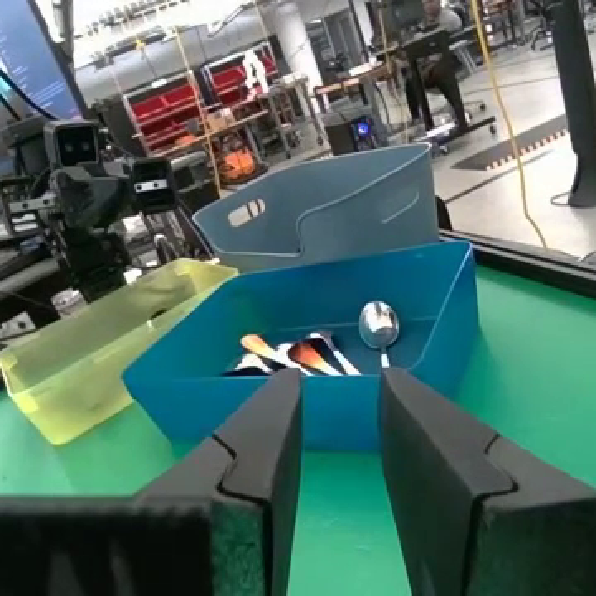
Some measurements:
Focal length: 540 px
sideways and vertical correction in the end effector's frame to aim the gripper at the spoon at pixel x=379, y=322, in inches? right: 2.9 in, down: 5.1 in
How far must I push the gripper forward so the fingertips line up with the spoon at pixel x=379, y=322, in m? about 0.340 m
